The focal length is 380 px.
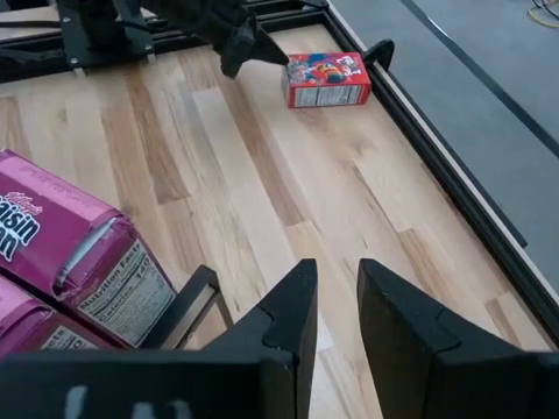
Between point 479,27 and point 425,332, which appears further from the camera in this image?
point 479,27

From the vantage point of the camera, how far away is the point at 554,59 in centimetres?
212.9

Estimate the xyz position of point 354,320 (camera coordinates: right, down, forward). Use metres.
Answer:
(0.083, 0.122, 0.408)

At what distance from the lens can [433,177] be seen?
51.6 cm

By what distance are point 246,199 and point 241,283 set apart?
11.4 centimetres

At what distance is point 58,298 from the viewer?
14.2 cm

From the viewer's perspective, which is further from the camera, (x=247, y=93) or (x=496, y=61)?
(x=496, y=61)

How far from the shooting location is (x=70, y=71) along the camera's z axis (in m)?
0.604

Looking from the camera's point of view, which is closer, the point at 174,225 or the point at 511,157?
the point at 174,225

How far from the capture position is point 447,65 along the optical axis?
2060mm

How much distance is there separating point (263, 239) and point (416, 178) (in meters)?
0.230

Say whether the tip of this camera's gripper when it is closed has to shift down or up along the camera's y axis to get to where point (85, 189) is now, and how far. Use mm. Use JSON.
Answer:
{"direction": "up", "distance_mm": 45}

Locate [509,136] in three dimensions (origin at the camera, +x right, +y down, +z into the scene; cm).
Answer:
(113.1, -35.8, 177.6)

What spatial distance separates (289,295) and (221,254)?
0.377m

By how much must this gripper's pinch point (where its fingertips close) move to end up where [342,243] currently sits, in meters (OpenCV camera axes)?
(0.061, 0.023, 0.352)

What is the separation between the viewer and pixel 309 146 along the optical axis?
0.541 metres

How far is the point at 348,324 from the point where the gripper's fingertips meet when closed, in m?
0.321

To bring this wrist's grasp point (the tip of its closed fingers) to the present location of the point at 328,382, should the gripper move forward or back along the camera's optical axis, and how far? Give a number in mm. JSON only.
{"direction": "forward", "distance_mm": 265}

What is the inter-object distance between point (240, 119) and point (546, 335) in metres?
0.478

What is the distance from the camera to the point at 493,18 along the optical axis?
7.680ft

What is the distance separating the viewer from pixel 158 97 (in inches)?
23.03

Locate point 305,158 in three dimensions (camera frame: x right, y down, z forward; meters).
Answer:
(0.038, -0.071, 0.530)

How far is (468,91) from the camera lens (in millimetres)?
1948

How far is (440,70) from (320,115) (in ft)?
5.882

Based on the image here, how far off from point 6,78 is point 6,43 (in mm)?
66

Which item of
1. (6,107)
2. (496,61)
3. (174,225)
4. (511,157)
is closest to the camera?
(174,225)

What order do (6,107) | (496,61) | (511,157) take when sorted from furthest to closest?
(496,61)
(511,157)
(6,107)
